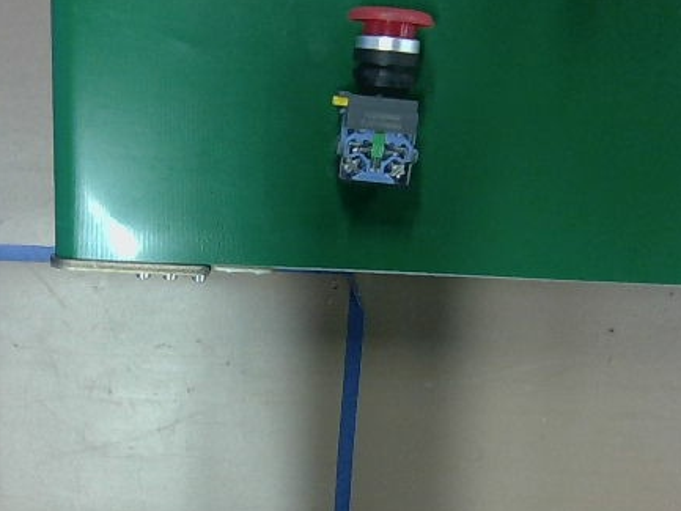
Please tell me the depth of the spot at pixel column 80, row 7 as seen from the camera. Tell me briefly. I'd say 34.1 centimetres.
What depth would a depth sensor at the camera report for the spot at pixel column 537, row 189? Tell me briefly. Roughly 37.3 centimetres from the viewpoint.
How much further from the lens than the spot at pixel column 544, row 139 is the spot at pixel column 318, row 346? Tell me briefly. 8.2 centimetres, approximately.
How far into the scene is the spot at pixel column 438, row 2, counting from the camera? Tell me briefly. The depth is 35.5 centimetres.
